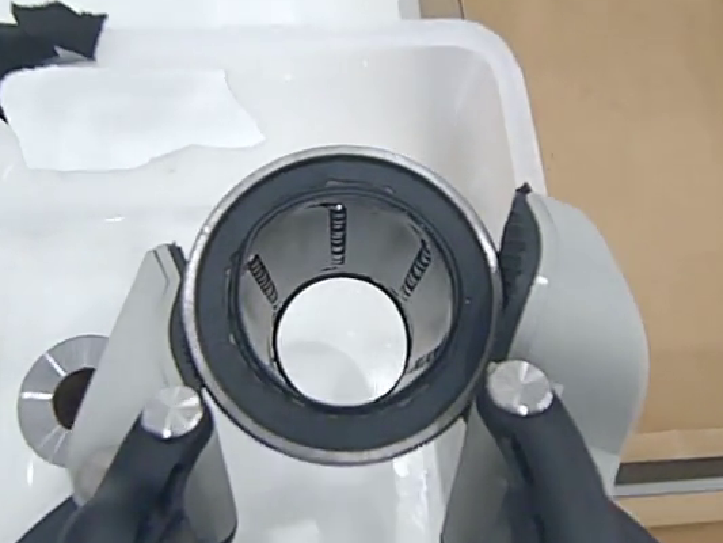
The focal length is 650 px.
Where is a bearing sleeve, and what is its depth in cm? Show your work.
Pixel: (337, 428)
Edges: (274, 448), (407, 166)
Size in pixels = √((407 - 274)² + (448 - 166)²) = 312 px
Real size ≈ 5.0 cm
Depth = focal length · real size / size in pixels = 650 · 5.0 / 312 = 10.4 cm
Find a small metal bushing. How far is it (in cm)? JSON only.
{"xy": [57, 402], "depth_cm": 18.3}
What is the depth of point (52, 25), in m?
0.165
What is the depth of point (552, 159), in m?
0.279
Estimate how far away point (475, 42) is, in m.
0.181
